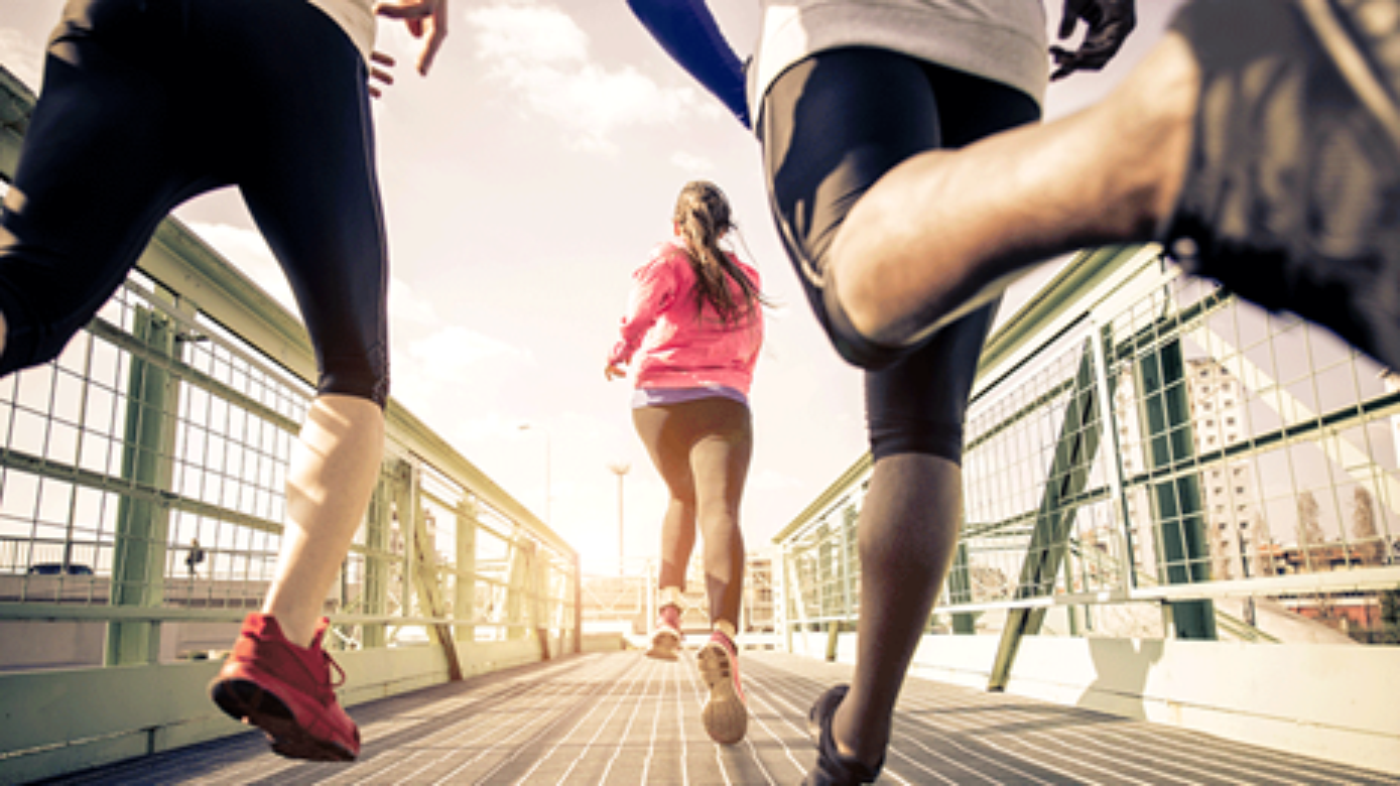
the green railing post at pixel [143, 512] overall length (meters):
1.07
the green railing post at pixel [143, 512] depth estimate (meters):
3.01
